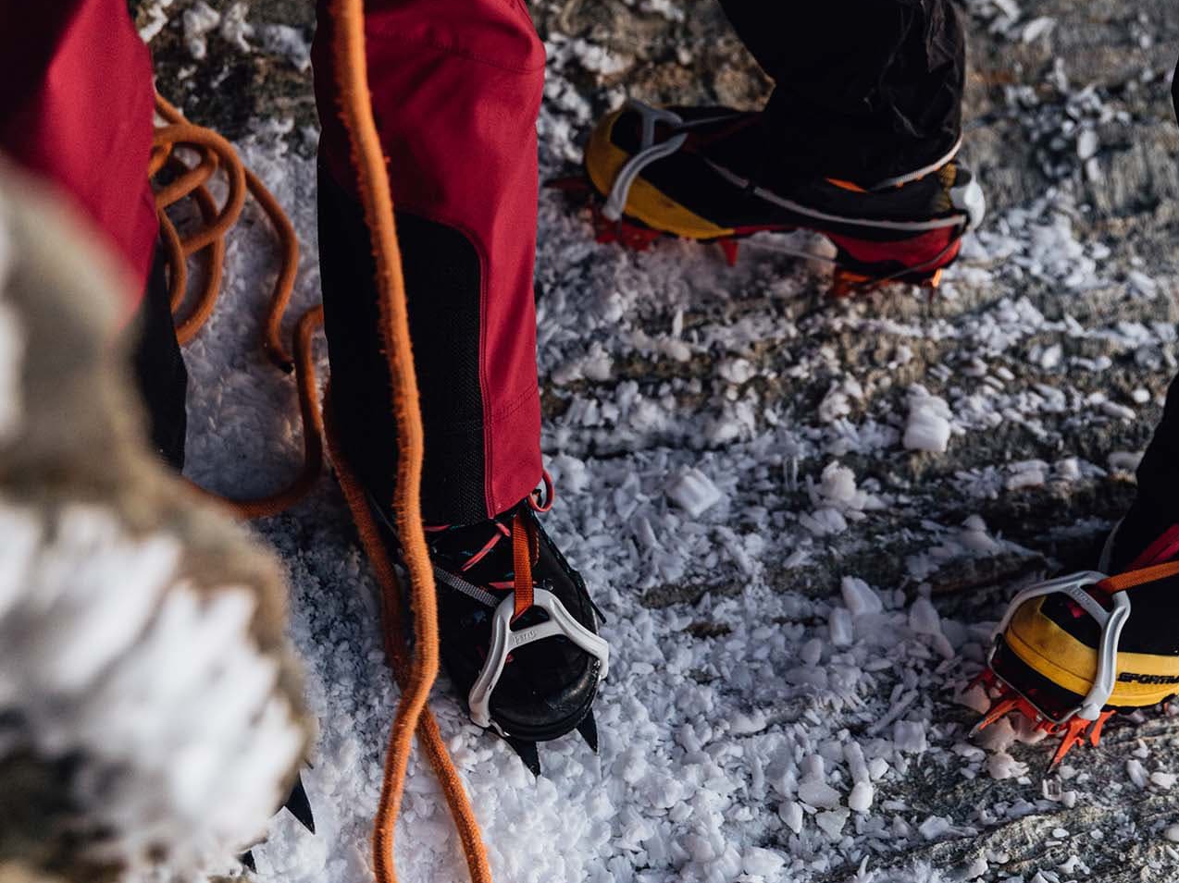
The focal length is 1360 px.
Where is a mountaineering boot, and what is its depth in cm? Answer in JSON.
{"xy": [761, 197], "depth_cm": 105.6}
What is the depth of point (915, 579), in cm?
97.1
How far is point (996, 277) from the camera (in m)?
1.135
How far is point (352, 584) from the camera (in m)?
0.903
